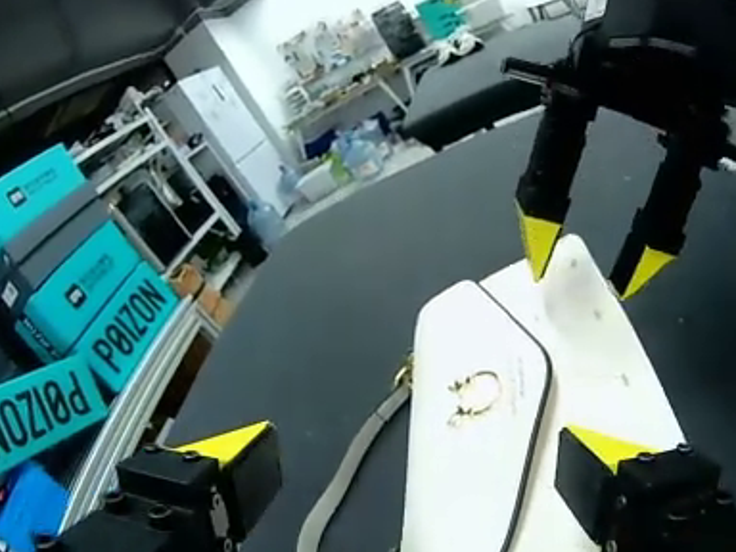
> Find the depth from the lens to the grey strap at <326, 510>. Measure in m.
About 0.24 m from the camera.
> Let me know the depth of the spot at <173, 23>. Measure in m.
Roughly 4.35 m.
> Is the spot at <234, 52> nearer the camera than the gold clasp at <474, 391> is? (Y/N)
N
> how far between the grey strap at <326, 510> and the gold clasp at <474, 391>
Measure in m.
Somewhere around 0.14 m.
